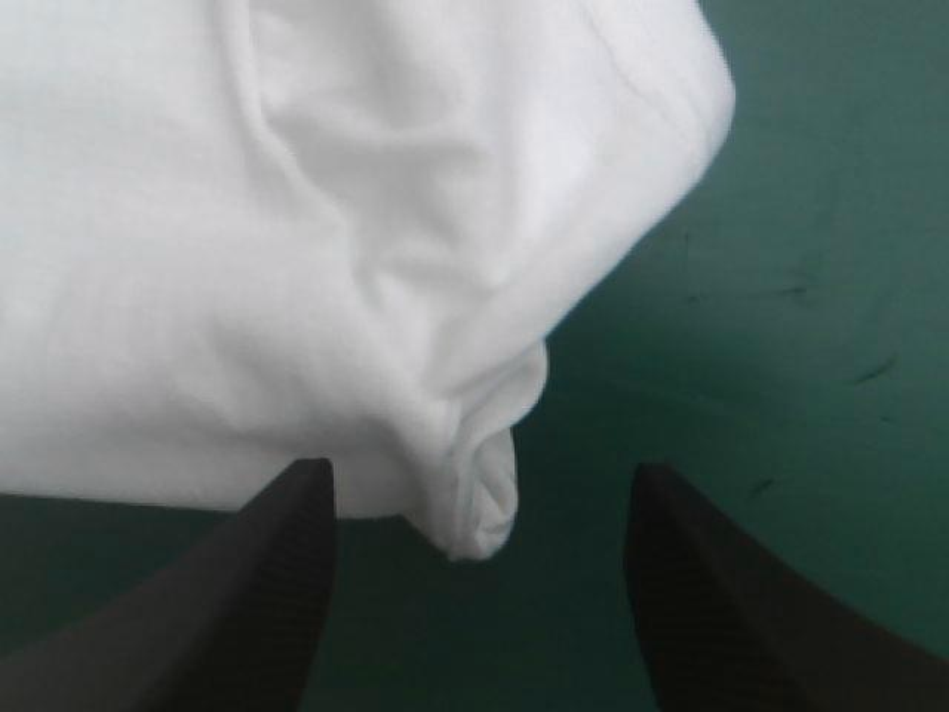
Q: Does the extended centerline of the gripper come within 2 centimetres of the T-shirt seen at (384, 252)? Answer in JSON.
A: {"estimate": false}
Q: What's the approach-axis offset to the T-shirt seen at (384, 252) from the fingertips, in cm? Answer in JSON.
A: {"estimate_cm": 1.6}
